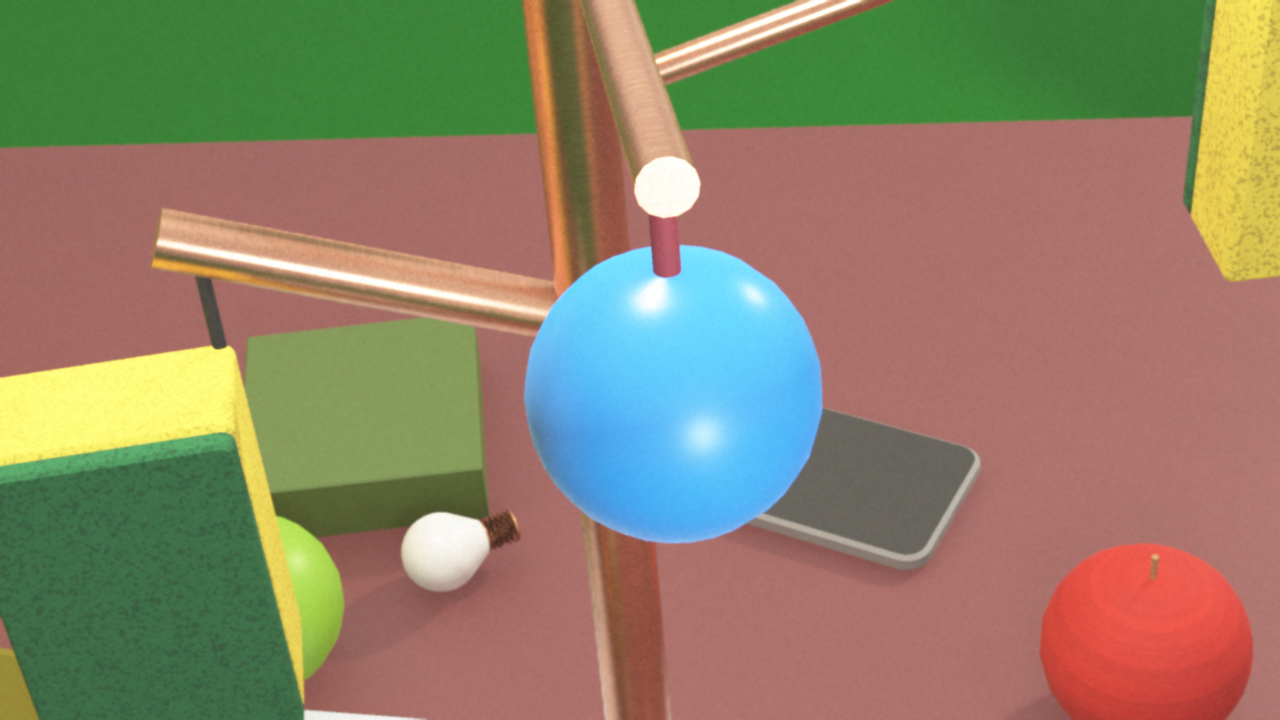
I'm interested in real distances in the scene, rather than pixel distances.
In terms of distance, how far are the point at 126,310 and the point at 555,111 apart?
0.621 meters

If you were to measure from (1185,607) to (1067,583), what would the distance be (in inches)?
1.77

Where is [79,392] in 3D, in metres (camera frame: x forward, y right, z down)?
(0.490, -0.127, 0.007)

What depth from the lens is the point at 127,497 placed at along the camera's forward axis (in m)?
0.476

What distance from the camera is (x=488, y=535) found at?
2.853 ft

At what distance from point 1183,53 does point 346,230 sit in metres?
2.065

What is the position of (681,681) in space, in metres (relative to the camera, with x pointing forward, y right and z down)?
(0.828, 0.016, 0.124)

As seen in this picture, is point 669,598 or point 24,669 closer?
point 24,669

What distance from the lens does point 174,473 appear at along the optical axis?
1.555 feet

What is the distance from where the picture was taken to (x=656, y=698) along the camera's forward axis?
58.1 cm

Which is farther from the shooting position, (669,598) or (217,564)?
(669,598)

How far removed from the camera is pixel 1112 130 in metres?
1.103

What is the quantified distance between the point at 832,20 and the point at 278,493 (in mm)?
482

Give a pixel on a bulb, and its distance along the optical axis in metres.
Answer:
(453, 547), 0.856 metres

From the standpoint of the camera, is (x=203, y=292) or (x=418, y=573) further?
(x=418, y=573)

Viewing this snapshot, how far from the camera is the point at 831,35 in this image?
301.4 cm

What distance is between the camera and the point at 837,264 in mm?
1030

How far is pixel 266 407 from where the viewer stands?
3.049ft
